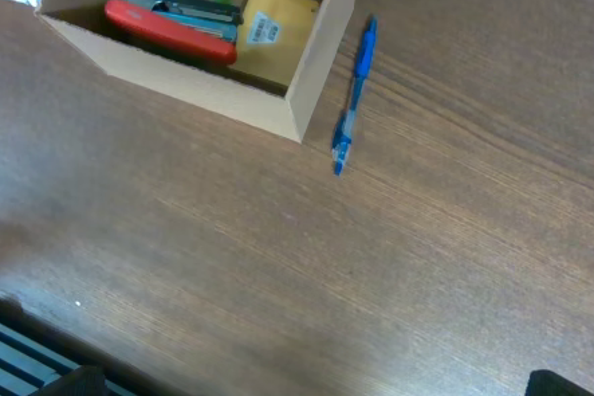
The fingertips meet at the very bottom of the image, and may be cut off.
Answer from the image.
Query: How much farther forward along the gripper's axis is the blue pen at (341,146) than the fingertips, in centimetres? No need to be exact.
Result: 30 centimetres more.
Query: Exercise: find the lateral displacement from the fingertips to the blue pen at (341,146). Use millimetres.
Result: 18 millimetres right, more or less.
